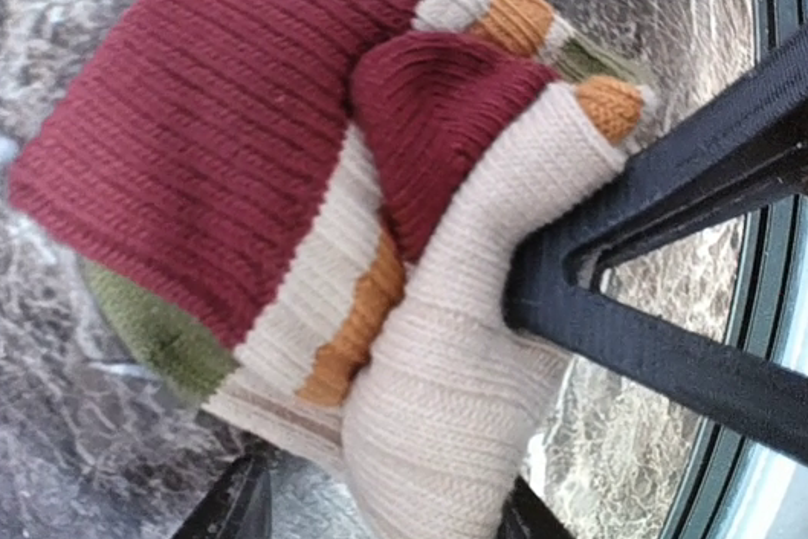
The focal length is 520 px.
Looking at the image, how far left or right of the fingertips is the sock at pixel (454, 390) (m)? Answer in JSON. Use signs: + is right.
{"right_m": 0.013}
